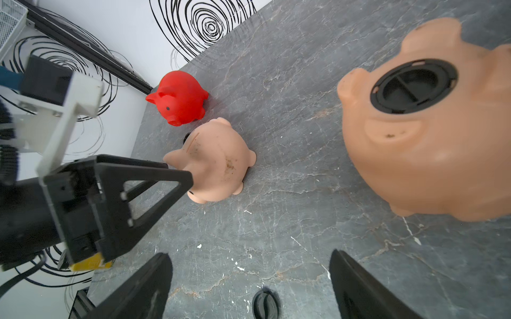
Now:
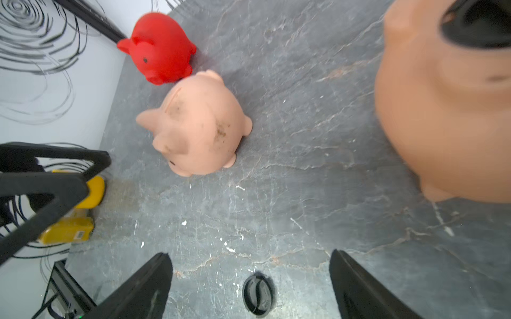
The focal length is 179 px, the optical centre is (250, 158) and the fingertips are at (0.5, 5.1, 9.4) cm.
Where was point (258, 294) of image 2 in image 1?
[266, 308]
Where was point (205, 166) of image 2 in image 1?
[218, 194]
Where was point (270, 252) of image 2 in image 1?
[274, 268]
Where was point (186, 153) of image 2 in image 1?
[202, 185]
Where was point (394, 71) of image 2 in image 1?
[348, 123]
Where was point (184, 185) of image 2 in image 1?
[199, 211]
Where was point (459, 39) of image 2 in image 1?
[379, 106]
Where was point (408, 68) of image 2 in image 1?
[354, 123]
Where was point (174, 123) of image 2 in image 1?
[193, 160]
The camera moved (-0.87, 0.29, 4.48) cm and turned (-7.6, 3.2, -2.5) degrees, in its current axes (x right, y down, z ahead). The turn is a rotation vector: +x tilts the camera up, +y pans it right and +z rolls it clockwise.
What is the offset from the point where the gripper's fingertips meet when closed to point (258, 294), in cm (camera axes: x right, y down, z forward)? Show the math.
In image 1: (266, 308)
Lens distortion: small
Corrected for the turn = (266, 308) rotated by (7.6, -3.2, 2.5) degrees = (249, 271)
Parallax in y = 271 - 294 = -23 px
Pixels from centre = 271 - 158 = 113 px
Depth = (focal length * move down - pixels from centre * move ahead) / parallax = (179 * 0.29 - 113 * 4.48) / (-23) = (51.91 - 506.24) / (-23) = -454.33 / (-23) = 19.8 cm
Right of the camera ≈ 1.0 cm
Down from the camera ≈ 14.0 cm
From the fingertips = (right, down, depth) - fingertips = (1.0, 14.0, 19.8) - (0.5, 5.1, 9.4) = (0.5, 8.9, 10.4) cm
Between the fingers? no
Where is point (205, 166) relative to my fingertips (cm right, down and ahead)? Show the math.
In image 1: (218, 194)
Lens distortion: small
Corrected for the turn = (218, 194) rotated by (7.6, -3.2, 2.5) degrees = (207, 168)
Parallax in x = 207 - 205 = 2 px, too small to triangulate
Depth by eye ≈ 21.2 cm
Right of the camera ≈ -5.3 cm
Down from the camera ≈ 0.8 cm
From the fingertips = (right, down, depth) - fingertips = (-5.3, 0.8, 21.2) - (0.5, 5.1, 9.4) = (-5.8, -4.3, 11.8) cm
Between the fingers? no
